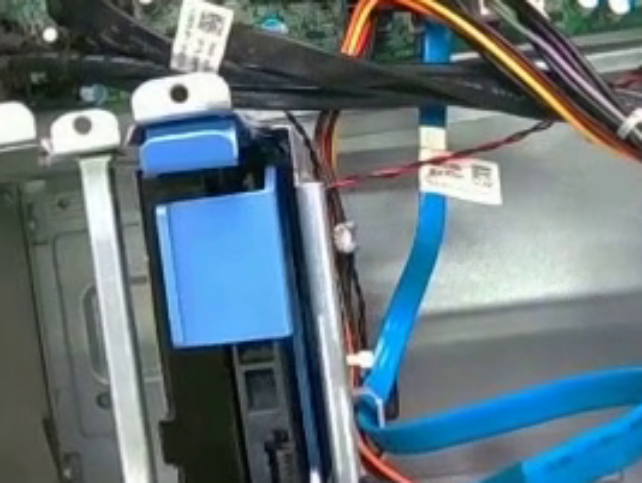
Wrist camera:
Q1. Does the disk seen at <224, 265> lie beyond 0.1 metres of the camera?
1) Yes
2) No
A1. 1)

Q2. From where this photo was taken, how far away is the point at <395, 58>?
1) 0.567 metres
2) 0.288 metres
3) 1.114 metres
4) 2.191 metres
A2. 2)

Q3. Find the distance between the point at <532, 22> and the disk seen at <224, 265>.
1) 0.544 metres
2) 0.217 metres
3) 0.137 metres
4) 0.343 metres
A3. 3)

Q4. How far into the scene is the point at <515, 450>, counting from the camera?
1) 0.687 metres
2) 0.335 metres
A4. 2)

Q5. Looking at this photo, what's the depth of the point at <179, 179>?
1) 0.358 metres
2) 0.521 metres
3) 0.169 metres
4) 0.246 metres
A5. 3)

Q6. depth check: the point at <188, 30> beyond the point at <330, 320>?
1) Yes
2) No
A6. 1)

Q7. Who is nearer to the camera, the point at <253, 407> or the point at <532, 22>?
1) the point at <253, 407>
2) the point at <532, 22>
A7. 1)

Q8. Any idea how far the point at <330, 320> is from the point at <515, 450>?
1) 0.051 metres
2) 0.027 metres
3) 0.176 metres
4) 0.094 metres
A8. 3)

